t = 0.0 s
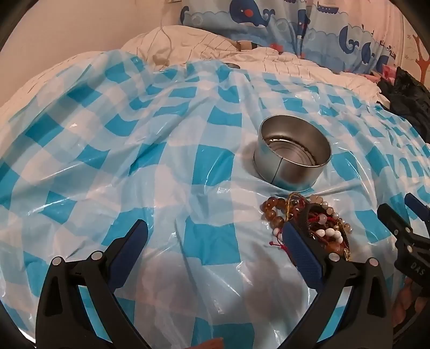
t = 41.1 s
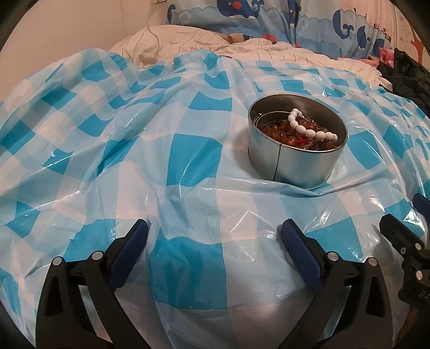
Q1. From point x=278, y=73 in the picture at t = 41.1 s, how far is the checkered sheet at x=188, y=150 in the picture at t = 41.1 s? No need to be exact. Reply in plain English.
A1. roughly 414 mm

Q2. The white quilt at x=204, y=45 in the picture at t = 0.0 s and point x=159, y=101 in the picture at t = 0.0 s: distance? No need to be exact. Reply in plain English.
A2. About 700 mm, straight-line.

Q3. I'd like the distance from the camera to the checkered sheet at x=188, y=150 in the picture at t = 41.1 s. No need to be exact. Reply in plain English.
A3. 161 mm.

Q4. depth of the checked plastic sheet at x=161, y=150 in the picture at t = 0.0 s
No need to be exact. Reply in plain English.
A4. Estimated at 221 mm.

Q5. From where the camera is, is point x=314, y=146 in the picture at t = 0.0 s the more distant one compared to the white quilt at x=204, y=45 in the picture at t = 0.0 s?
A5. No.

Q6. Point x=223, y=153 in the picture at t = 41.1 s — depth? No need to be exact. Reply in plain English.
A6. I'd say 164 mm.

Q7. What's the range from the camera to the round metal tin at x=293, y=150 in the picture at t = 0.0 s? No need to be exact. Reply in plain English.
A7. About 225 mm.

